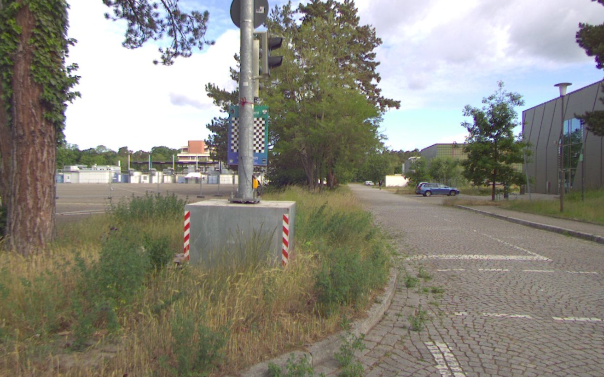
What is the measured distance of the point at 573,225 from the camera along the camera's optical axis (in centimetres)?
1603

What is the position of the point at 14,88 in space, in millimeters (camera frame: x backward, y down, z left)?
(-6115, -1371, 4097)

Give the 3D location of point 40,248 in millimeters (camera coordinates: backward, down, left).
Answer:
(-6375, 844, 3827)

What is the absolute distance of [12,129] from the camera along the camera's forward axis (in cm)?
622

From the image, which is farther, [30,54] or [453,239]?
[453,239]

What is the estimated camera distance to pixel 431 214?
838 inches

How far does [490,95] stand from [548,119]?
81.2ft

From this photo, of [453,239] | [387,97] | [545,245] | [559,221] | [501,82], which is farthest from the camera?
[387,97]

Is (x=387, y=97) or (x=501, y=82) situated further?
(x=387, y=97)

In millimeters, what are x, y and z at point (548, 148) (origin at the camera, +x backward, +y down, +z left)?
(-53346, -4315, -26983)

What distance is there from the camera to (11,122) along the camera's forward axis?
248 inches

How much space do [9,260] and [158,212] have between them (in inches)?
161

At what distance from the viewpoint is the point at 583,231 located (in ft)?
47.9

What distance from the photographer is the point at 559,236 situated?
13.8 m

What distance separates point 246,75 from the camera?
6436mm

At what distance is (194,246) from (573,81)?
19608 millimetres

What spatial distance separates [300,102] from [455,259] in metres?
28.5

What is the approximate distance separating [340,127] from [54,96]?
28343 millimetres

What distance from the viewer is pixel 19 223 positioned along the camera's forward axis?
6247 mm

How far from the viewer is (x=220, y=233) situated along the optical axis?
5.94 m

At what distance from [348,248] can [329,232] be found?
120 centimetres

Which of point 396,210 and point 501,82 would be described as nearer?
point 396,210

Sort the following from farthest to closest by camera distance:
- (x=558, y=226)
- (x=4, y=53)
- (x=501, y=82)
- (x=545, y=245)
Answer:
1. (x=501, y=82)
2. (x=558, y=226)
3. (x=545, y=245)
4. (x=4, y=53)
